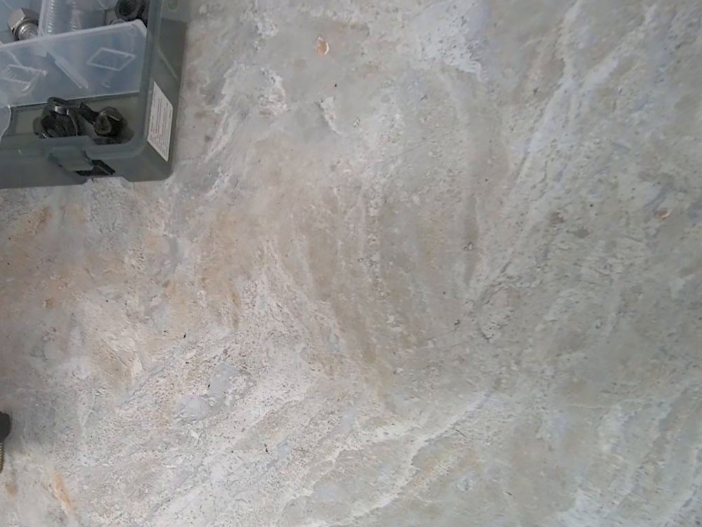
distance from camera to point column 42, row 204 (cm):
31.6
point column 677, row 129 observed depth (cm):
27.9
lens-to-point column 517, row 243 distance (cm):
27.2
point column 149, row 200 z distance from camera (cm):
30.5
